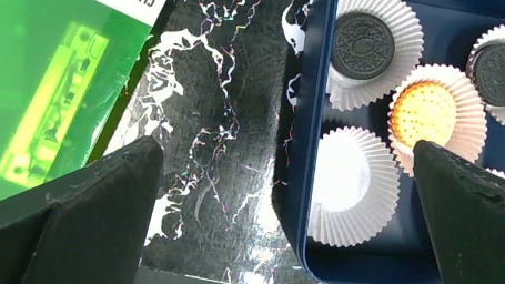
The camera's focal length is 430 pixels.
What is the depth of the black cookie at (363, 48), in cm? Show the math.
Actual size ≈ 4.4 cm
Edge pixels: (363, 13), (363, 79)
Apparent size = 79 − 13 = 66 px
Distance = focal length × actual size ÷ apparent size = 430 × 4.4 ÷ 66 = 28.7 cm
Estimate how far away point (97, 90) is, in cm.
25.5
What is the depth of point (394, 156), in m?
0.289
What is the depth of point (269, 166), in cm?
29.7
